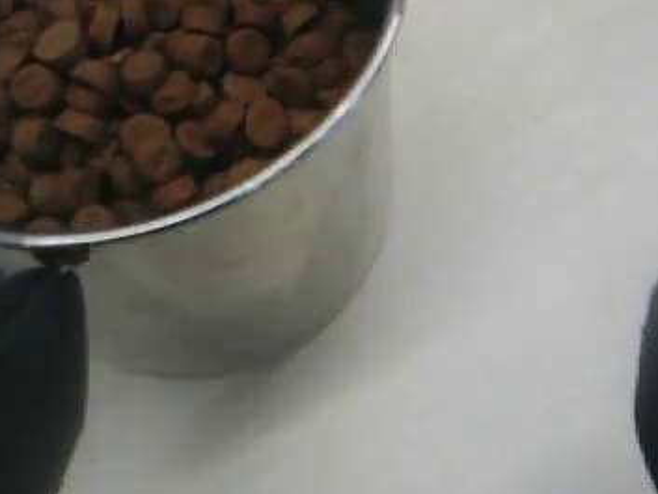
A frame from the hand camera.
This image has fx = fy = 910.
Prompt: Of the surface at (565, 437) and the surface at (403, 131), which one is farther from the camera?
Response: the surface at (403, 131)

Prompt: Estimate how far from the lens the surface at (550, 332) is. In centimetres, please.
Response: 18.4 cm

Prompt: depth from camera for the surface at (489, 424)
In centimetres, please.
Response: 17.9 cm

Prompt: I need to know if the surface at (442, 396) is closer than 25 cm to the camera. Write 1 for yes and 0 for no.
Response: 1

